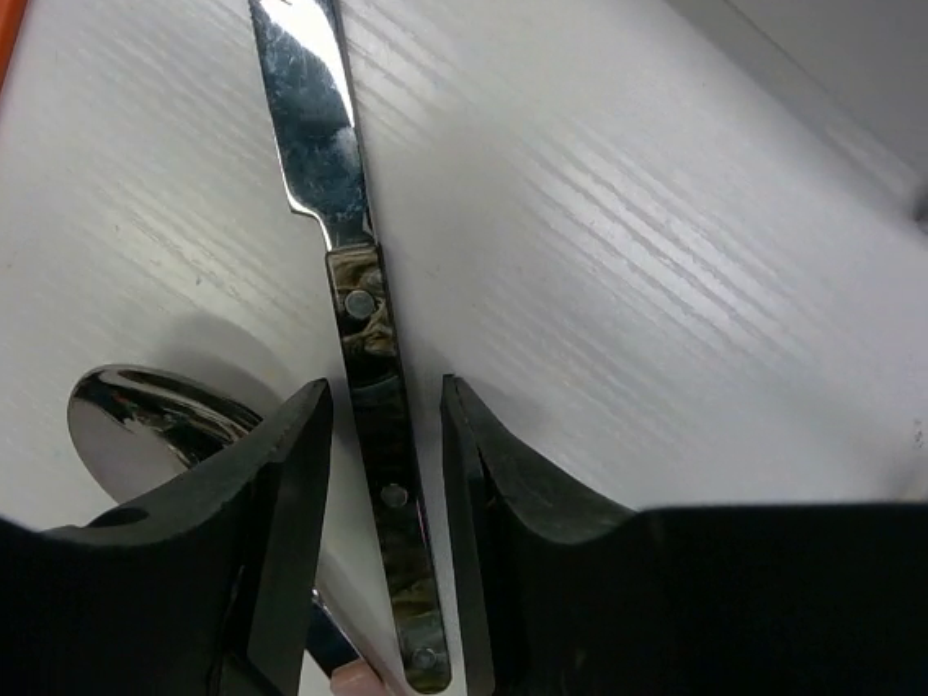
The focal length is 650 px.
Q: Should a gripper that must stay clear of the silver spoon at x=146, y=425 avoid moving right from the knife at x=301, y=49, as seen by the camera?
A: no
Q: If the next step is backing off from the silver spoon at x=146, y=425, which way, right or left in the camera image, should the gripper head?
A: right
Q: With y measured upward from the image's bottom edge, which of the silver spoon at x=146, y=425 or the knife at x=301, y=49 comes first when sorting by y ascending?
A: the silver spoon
